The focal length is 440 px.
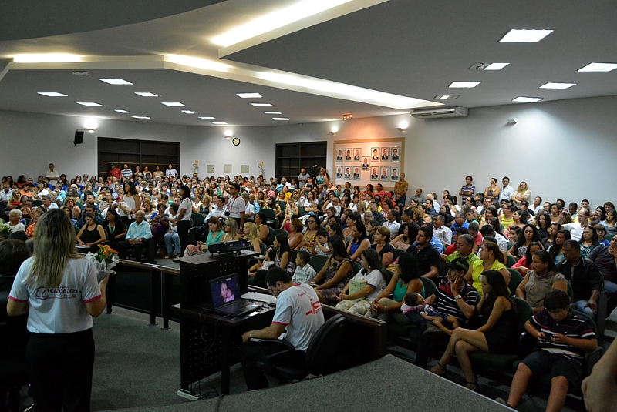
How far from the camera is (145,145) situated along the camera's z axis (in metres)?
18.6

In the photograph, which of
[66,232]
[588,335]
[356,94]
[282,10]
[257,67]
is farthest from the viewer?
[356,94]

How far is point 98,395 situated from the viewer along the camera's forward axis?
3350 mm

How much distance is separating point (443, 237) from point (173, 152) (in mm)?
15134

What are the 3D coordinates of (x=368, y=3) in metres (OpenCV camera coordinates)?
(0.62, -2.12, 4.62)

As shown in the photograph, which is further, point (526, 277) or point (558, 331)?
point (526, 277)

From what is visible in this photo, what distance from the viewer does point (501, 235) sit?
21.4 ft

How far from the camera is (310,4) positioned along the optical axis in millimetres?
5625

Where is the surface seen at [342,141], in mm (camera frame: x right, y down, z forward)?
(1176, -2271, 15484)

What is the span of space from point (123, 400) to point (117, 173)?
15409mm

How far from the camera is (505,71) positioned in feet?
24.0

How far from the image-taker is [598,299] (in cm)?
403

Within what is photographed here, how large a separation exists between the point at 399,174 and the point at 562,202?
17.0 ft

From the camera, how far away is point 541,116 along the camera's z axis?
10.7 m

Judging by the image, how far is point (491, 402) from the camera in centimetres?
217

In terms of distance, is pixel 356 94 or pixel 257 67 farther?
pixel 356 94

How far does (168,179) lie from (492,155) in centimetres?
1165

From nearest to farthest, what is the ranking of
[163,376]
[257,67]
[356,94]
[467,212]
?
[163,376], [467,212], [257,67], [356,94]

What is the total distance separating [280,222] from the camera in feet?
35.8

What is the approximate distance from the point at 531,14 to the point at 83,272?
485 centimetres

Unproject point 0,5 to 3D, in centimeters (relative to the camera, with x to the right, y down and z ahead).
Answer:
(-255, -166, 366)

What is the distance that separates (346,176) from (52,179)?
10.6 m
